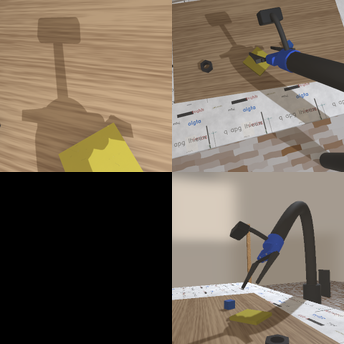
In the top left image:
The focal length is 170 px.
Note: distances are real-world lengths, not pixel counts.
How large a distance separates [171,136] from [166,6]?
20.1 cm

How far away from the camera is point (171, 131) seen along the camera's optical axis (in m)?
0.200

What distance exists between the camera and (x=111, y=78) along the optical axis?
245 millimetres

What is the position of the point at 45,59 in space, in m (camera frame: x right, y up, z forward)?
(-0.071, 0.045, 0.289)

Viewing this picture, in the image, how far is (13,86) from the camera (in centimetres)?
28.4

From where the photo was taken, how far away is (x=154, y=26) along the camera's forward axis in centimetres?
26.0

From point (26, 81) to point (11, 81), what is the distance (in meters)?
0.031

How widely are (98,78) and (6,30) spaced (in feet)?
0.765

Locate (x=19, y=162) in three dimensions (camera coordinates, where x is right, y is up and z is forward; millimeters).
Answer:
(-92, -107, 230)

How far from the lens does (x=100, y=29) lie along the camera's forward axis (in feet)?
0.934

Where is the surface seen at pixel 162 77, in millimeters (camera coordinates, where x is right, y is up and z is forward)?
(102, 11, 227)

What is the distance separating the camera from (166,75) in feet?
0.744

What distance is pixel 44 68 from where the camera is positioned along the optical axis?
0.927ft

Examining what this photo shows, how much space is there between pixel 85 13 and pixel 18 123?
224 mm

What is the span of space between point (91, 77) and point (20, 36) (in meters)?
0.178

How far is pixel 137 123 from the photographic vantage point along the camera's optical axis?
21.3 centimetres

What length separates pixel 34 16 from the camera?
33.9 centimetres
